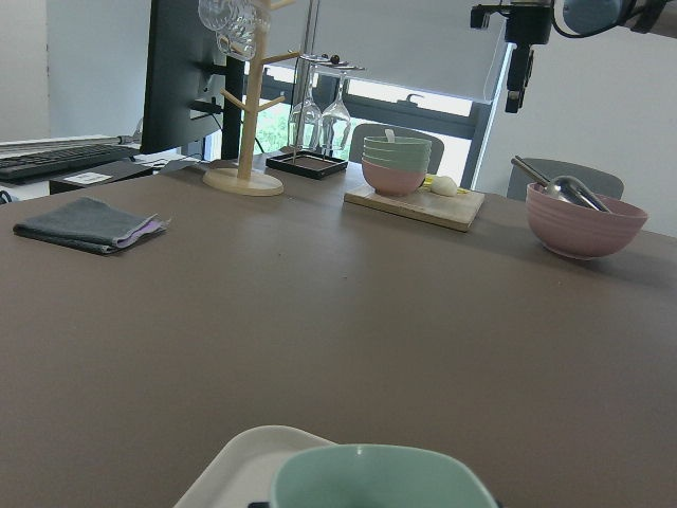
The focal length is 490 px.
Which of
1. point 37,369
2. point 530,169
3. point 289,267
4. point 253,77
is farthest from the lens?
point 530,169

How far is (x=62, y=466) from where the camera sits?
0.272 metres

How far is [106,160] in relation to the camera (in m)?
1.235

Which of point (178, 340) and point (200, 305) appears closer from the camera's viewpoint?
point (178, 340)

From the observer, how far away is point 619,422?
0.402m

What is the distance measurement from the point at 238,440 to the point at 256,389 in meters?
0.070

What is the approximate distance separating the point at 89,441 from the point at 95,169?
79.9 cm

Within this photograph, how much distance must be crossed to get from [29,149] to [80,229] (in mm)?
861

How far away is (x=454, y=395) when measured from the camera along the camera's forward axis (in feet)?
1.313

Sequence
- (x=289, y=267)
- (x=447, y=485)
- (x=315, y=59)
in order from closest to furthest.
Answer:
(x=447, y=485) → (x=289, y=267) → (x=315, y=59)

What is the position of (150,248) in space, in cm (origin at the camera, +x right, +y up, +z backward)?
(-22.0, 1.0, -57.5)

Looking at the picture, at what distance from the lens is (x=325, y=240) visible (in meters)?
0.705

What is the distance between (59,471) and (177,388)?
9.3cm

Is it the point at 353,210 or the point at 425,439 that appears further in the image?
the point at 353,210

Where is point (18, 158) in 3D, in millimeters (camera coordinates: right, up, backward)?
(-711, 219, -1088)

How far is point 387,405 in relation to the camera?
1.222ft

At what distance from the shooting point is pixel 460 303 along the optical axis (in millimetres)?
575

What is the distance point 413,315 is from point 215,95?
0.844 metres

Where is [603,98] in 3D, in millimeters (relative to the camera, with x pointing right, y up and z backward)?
(1122, 670, -2083)

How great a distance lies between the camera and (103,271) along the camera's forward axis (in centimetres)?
50.0

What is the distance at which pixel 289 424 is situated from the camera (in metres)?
0.335

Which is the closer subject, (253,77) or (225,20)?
(225,20)

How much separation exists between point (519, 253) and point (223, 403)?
60.4 centimetres
